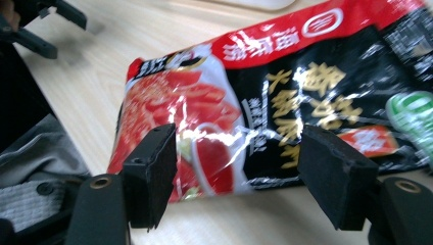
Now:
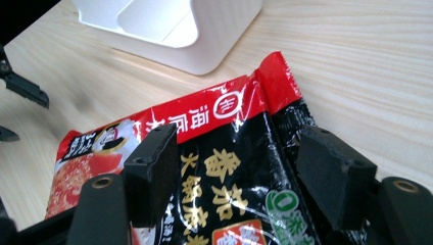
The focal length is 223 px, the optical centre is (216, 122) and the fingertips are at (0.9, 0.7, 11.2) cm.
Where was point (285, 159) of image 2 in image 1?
[407, 67]
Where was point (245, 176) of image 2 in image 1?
[353, 87]
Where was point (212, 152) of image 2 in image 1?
[308, 67]
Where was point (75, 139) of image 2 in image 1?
[144, 63]
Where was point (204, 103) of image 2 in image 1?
[292, 25]
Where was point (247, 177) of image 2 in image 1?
[356, 87]
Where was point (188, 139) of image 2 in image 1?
[273, 60]
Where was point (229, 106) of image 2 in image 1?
[324, 24]
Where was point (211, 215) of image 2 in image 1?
[313, 127]
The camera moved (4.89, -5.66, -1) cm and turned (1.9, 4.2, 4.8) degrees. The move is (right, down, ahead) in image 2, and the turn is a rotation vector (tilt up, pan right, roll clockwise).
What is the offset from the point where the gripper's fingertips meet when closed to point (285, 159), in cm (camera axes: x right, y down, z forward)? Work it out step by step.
Same point in image 1: (407, 67)
Lens distortion: small
Without the rotation = (407, 67) rotated by (-1.9, -4.2, -4.8) degrees = (374, 64)
Disparity in y = 64 − 159 = -95 px
Pixels from centre = 64 − 122 = -58 px
Depth = (focal length × move down − pixels from centre × move ahead) ÷ disparity = (223 × (-5.66) − (-58) × (-1)) ÷ (-95) = (-1262.18 − 58) ÷ (-95) = -1320.18 ÷ (-95) = 13.9 cm
Right of the camera = (x − centre x) × depth ÷ focal length = (285 − 216) × 13.9 ÷ 223 = 4.3 cm
Down from the camera = (y − centre y) × depth ÷ focal length = (159 − 122) × 13.9 ÷ 223 = 2.3 cm
Offset = (right, down, depth) − fingertips = (4.3, 2.3, 13.9) − (0.9, 0.7, 11.2) = (3.4, 1.6, 2.7) cm
Between the fingers? no
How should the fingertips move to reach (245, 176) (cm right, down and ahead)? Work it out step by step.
Same point in image 1: (353, 87)
Lens distortion: small
Without the rotation = (353, 87) rotated by (-1.9, -4.2, -4.8) degrees = (328, 86)
Disparity in y = 86 − 176 = -90 px
Pixels from centre = 86 − 122 = -36 px
Depth = (focal length × move down − pixels from centre × move ahead) ÷ disparity = (223 × (-5.66) − (-36) × (-1)) ÷ (-90) = (-1262.18 − 36) ÷ (-90) = -1298.18 ÷ (-90) = 14.4 cm
Right of the camera = (x − centre x) × depth ÷ focal length = (245 − 216) × 14.4 ÷ 223 = 1.9 cm
Down from the camera = (y − centre y) × depth ÷ focal length = (176 − 122) × 14.4 ÷ 223 = 3.5 cm
Offset = (right, down, depth) − fingertips = (1.9, 3.5, 14.4) − (0.9, 0.7, 11.2) = (1.0, 2.8, 3.2) cm
Between the fingers? no
